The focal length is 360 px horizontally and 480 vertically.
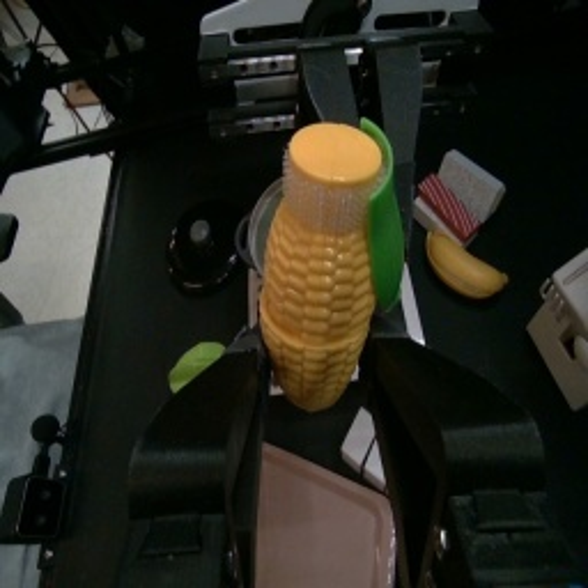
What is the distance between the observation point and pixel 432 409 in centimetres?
8.0

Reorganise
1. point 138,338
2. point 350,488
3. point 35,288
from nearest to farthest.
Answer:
point 350,488 < point 138,338 < point 35,288

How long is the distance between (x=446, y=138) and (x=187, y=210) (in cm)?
38.4

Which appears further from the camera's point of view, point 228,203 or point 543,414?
point 228,203

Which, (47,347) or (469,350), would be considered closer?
(469,350)

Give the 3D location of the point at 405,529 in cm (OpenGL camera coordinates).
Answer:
(3.1, -5.1, -10.2)

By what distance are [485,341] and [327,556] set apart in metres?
0.24

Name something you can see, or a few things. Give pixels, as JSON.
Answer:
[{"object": "corn cob", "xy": [320, 276]}]

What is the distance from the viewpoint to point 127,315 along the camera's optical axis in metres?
0.48

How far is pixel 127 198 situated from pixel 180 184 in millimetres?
86

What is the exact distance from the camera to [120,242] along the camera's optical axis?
0.53 m

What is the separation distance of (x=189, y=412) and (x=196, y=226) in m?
0.43

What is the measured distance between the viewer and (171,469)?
0.07 m

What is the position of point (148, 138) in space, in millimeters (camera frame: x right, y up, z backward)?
(-254, 198, -617)

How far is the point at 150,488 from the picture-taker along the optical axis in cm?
7.1

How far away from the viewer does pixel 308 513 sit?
13.81 inches

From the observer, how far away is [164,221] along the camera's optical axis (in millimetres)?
534

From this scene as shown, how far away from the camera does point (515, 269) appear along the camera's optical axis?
427 millimetres
